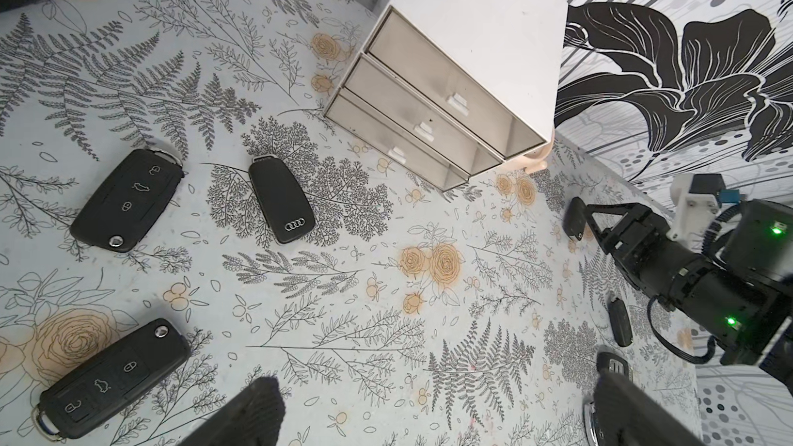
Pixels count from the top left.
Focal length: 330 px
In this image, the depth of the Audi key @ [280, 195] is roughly 261 millimeters.
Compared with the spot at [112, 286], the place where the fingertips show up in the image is lower.
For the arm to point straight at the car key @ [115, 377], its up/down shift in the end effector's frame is 84 millimeters down.
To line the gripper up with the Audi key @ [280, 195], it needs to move 122 millimeters to the left.
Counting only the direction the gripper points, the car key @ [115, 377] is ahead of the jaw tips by 65 millimeters.
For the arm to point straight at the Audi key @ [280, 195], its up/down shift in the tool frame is 25 millimeters down.
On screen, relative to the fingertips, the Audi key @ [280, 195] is higher.
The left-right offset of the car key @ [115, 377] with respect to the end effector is 187 millimeters to the left.
